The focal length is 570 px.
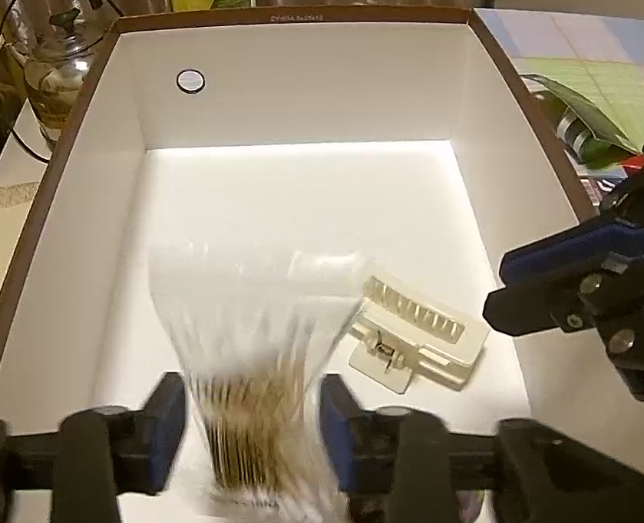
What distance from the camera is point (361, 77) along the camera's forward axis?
0.389 metres

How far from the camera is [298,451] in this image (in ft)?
0.448

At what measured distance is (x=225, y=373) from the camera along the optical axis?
0.467 feet

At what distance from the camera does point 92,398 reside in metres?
0.284

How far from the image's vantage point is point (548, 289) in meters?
0.162

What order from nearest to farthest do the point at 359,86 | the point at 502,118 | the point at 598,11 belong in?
the point at 502,118, the point at 359,86, the point at 598,11

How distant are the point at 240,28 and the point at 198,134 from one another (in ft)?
0.314

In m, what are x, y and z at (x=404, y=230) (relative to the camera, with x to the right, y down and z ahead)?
(0.056, -0.020, 0.380)

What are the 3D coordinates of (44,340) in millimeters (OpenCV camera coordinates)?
(-121, 35, 228)

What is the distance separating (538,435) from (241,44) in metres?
0.338

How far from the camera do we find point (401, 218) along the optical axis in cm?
38.7

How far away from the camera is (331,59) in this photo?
14.88 inches

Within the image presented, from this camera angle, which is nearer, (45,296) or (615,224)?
(615,224)

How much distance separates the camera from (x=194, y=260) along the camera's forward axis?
0.156 m

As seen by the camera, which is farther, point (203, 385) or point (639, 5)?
point (639, 5)

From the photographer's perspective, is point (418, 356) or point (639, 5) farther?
point (639, 5)

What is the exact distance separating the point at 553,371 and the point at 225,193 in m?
0.249

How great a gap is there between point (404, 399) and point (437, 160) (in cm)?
20.3

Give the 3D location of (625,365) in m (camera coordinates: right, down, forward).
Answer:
(0.072, 0.024, 0.119)

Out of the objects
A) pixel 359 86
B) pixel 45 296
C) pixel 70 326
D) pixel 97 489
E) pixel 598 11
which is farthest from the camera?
pixel 598 11

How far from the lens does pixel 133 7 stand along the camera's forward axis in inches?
54.56

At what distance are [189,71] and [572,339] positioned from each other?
29.8 cm

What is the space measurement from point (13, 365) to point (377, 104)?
1.007 ft
